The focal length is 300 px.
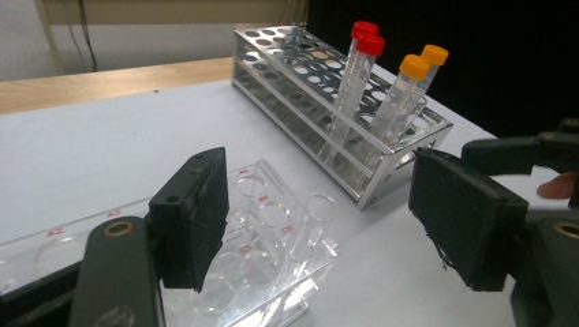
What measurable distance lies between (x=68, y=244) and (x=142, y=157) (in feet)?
0.50

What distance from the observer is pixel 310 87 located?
0.28 meters

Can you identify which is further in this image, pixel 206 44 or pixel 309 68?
pixel 206 44

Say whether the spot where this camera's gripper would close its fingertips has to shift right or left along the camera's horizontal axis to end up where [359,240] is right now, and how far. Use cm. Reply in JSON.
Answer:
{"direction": "right", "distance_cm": 5.0}

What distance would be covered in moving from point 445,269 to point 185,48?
2174 mm

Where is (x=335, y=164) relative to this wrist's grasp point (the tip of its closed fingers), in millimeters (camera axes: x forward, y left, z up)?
(179, -35, 1)

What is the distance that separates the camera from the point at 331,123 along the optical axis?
0.920ft

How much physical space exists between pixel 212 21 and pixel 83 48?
2.008 ft

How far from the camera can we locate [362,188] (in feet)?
0.89

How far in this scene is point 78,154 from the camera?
0.851 ft

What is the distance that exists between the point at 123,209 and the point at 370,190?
19.1 centimetres

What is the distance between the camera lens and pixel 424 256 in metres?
0.25

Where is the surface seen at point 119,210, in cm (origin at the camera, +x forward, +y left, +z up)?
(14.8, 8.5, -2.3)

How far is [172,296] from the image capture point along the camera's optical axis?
12.5 centimetres

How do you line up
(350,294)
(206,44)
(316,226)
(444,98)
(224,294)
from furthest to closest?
(206,44)
(444,98)
(350,294)
(316,226)
(224,294)

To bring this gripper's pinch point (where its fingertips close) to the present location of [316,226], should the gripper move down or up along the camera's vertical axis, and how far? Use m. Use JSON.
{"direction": "down", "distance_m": 0.033}

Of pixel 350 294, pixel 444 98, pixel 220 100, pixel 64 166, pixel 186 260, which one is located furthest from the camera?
pixel 444 98

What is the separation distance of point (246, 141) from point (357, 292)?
0.603 feet

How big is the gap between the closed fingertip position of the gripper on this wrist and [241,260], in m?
0.06

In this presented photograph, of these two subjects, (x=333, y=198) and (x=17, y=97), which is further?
(x=17, y=97)

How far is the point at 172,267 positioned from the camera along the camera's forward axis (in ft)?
0.24

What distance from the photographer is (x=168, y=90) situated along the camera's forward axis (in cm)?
36.0

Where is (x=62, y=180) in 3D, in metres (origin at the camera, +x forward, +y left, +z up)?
(0.237, 0.183, -0.014)

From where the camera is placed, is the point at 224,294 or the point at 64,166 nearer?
the point at 224,294

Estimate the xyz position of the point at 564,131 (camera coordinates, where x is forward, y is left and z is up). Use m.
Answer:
(0.185, -0.173, 0.020)

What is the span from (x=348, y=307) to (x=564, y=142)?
168 mm

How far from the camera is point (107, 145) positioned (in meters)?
0.28
